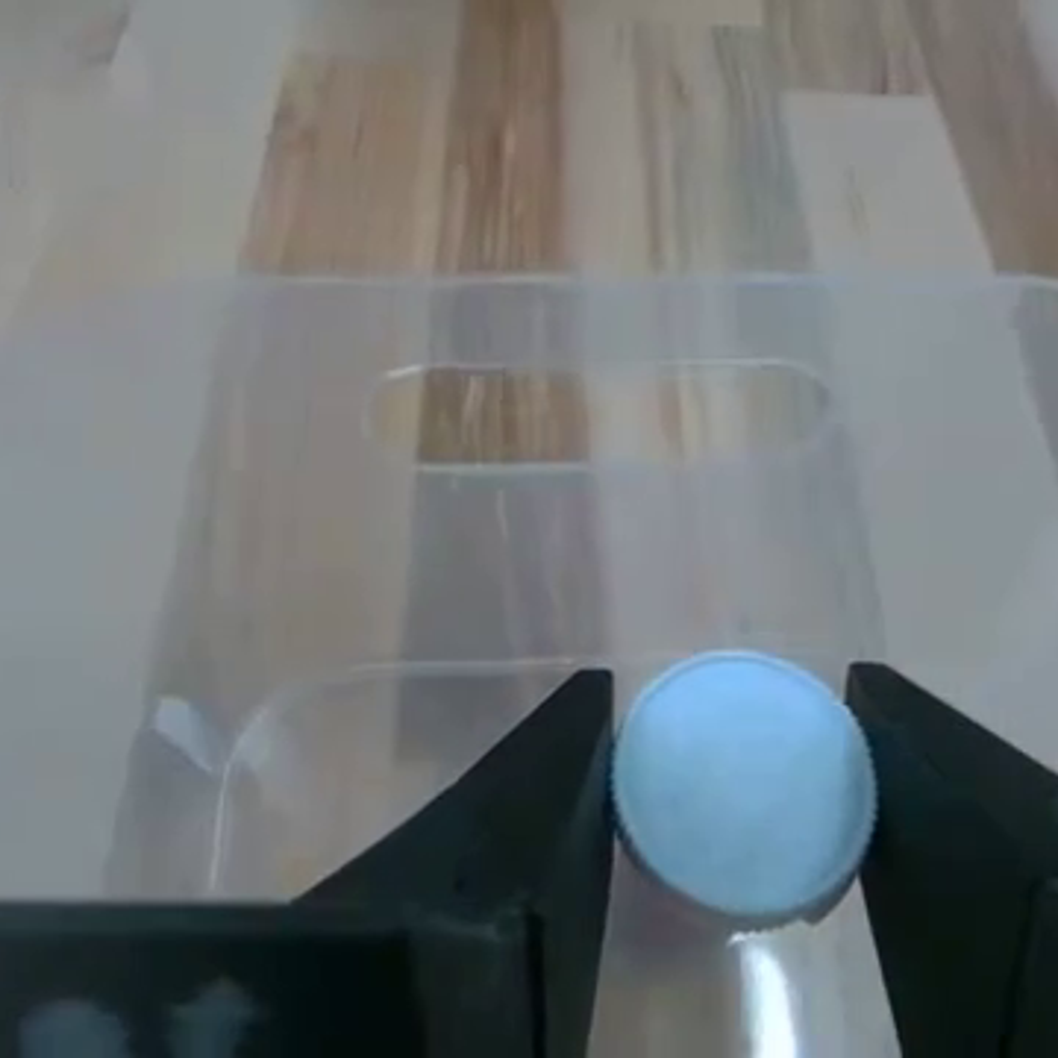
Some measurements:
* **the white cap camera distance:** 9 centimeters
